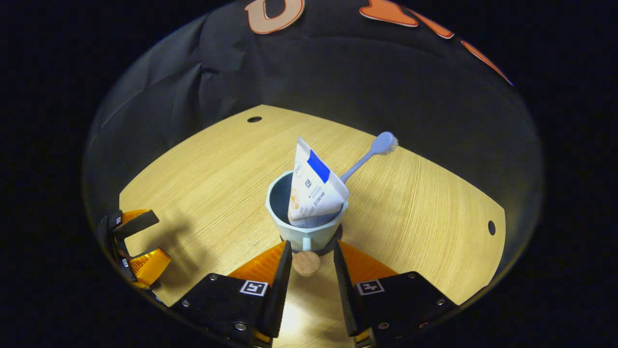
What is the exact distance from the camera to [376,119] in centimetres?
36.1

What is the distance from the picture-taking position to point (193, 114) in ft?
1.519

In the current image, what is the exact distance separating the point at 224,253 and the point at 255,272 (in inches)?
7.45

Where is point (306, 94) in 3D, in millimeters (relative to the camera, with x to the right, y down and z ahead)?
(-10, -301, 427)

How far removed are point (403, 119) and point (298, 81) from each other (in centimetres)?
33.3

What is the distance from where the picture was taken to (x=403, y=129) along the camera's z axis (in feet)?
1.074

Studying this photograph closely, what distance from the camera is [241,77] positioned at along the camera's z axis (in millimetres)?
405

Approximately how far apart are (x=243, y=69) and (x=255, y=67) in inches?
2.35

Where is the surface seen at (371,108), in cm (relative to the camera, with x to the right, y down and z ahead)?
(15.9, -20.4, 34.3)

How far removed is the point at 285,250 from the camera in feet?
0.382

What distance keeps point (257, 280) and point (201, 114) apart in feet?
2.270

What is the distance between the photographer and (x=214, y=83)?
1.315 feet

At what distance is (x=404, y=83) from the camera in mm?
222

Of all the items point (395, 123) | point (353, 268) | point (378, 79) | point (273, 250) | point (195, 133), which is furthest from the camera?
point (195, 133)

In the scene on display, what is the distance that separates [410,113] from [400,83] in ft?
0.274

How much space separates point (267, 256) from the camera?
102 mm

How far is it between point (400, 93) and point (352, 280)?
14.83 inches

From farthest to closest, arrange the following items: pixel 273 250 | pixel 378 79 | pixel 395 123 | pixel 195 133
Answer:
1. pixel 195 133
2. pixel 395 123
3. pixel 378 79
4. pixel 273 250

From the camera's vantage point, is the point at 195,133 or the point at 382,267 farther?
the point at 195,133

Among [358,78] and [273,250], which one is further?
[358,78]

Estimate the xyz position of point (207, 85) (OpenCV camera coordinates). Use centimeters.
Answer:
(-40.6, -41.6, 39.9)

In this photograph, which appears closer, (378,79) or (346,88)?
(378,79)

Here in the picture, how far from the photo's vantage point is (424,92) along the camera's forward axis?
0.205m
